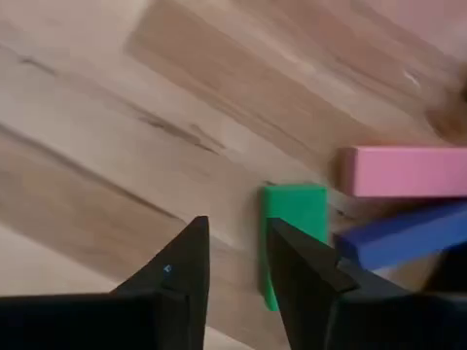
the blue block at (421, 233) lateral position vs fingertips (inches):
right: 3.4
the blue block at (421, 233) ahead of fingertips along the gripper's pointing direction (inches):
1.4
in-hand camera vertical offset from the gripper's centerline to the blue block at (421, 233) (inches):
down: 0.9
